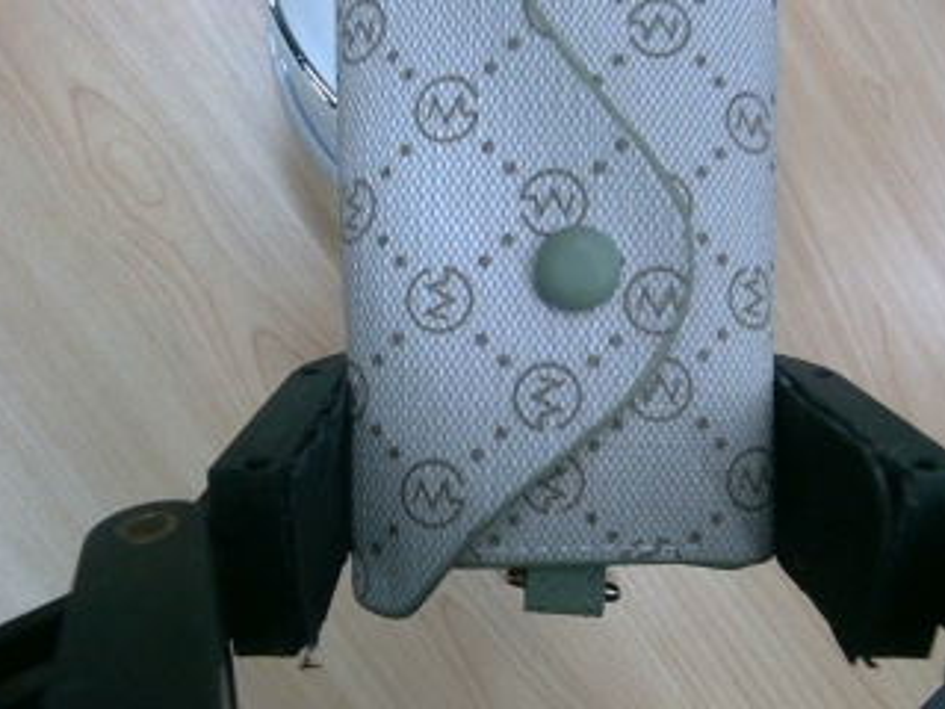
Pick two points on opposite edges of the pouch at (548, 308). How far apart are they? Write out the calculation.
Actual size ~ 5.4 cm
Edge pixels: (346, 308), (769, 308)
Apparent size = 769 - 346 = 423 px
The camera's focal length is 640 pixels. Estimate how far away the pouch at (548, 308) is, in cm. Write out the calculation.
Depth = focal length * actual size / apparent size = 640 * 5.4 / 423 = 8.2 cm
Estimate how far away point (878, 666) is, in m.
0.278
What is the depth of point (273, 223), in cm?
22.3
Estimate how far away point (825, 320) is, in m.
0.276
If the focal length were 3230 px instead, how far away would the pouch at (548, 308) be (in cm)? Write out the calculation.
Depth = focal length * actual size / apparent size = 3230 * 5.4 / 423 = 41.2 cm
